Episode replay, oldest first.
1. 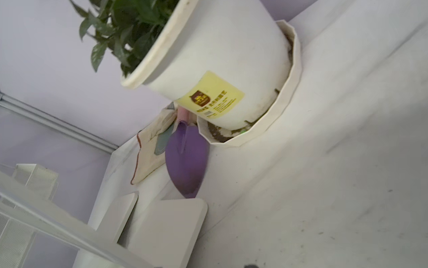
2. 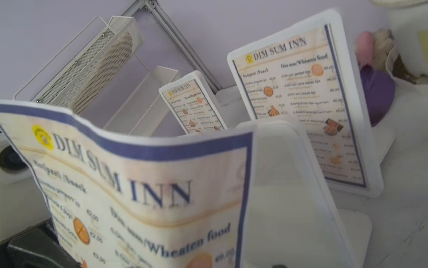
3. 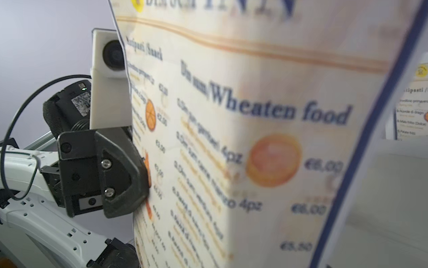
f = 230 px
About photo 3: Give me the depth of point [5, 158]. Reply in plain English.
From the lens, point [5, 158] is about 34.1 centimeters away.
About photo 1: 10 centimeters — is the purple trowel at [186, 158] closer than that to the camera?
No.
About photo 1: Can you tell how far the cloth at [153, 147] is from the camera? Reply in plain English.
The distance between the camera and the cloth at [153, 147] comes out to 47.3 centimeters.
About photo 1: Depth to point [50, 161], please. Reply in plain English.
Looking through the camera, point [50, 161] is about 69.4 centimeters away.
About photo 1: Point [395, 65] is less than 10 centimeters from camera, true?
No.
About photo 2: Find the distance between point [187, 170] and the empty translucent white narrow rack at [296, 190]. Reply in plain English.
The 3D distance between point [187, 170] and the empty translucent white narrow rack at [296, 190] comes to 14.7 centimeters.
